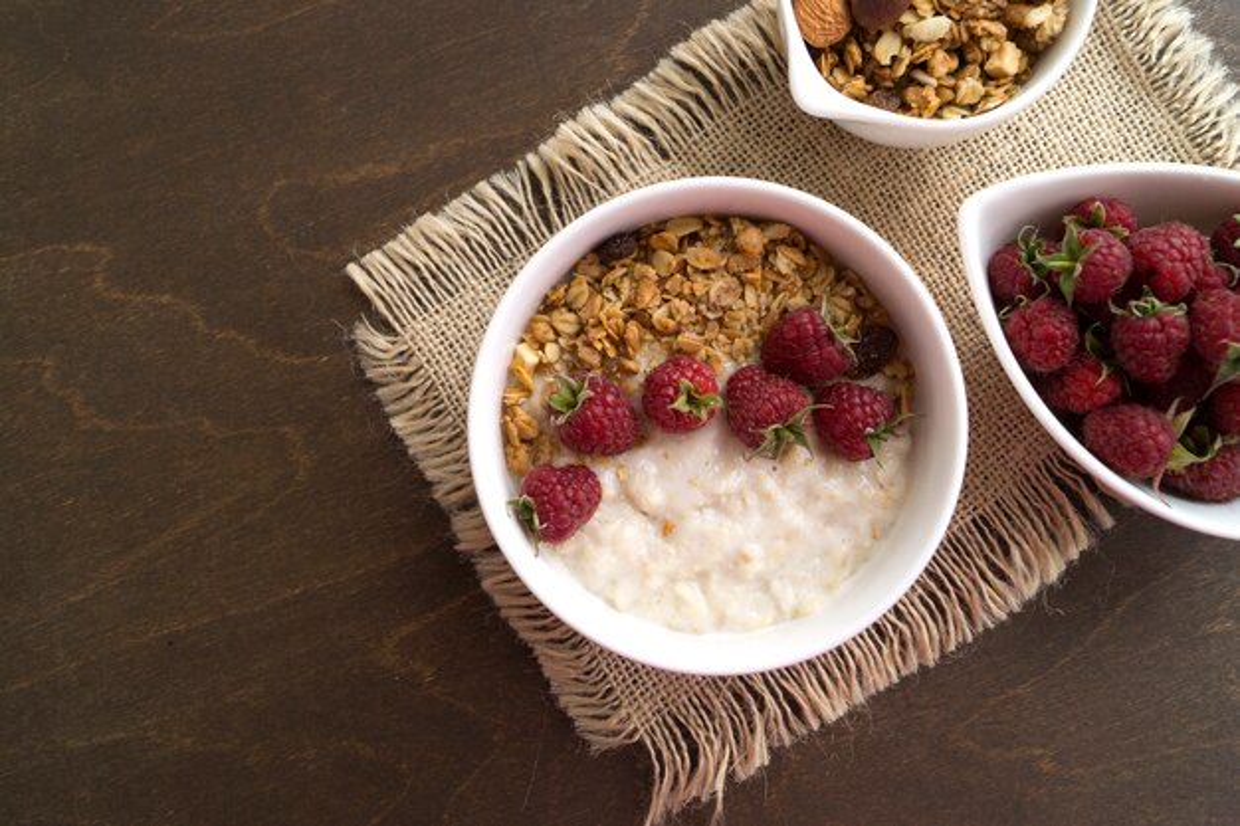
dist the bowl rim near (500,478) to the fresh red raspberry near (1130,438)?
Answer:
About 6.5 inches.
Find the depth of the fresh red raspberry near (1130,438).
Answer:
About 14.3 inches.
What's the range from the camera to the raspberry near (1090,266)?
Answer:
About 14.2 inches.
